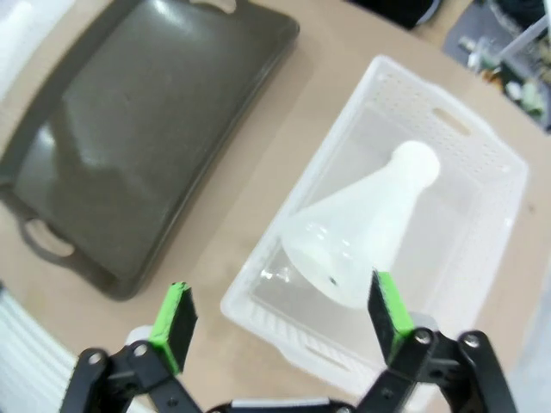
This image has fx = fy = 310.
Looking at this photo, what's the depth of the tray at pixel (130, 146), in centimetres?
33.4
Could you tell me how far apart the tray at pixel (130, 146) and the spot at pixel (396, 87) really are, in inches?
12.1
